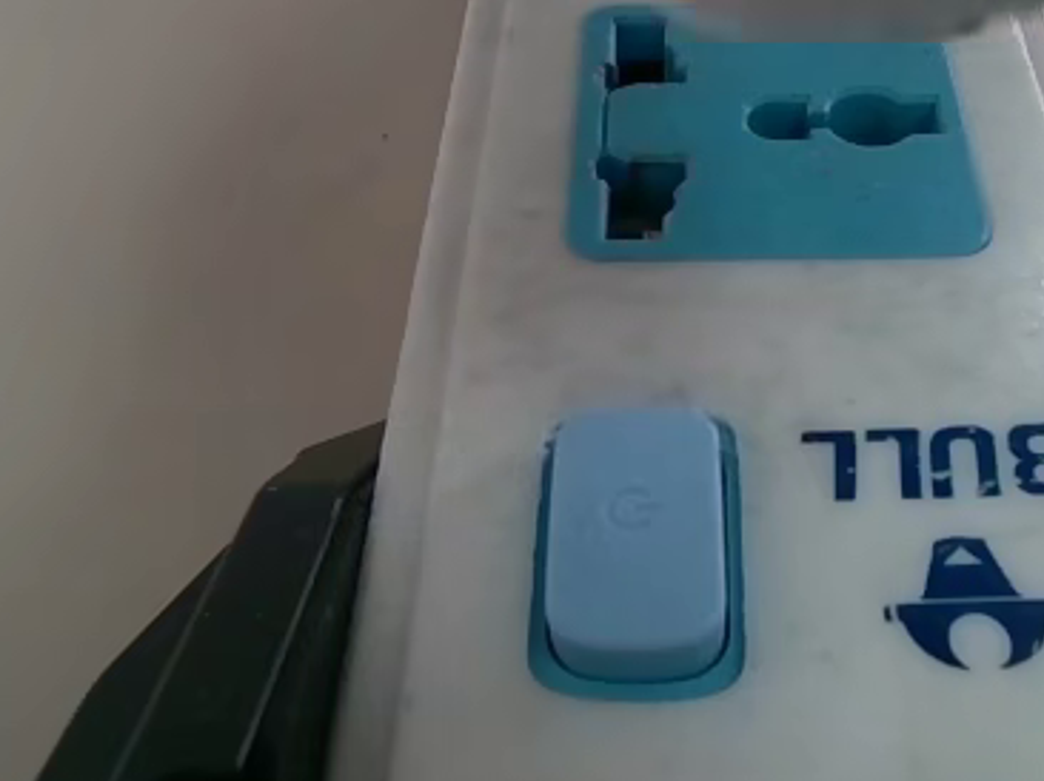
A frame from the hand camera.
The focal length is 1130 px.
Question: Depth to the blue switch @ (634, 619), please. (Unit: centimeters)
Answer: 6.6 cm.

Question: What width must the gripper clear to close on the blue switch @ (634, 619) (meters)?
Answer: 0.012 m.

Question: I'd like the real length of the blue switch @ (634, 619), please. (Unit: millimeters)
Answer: 18 mm.

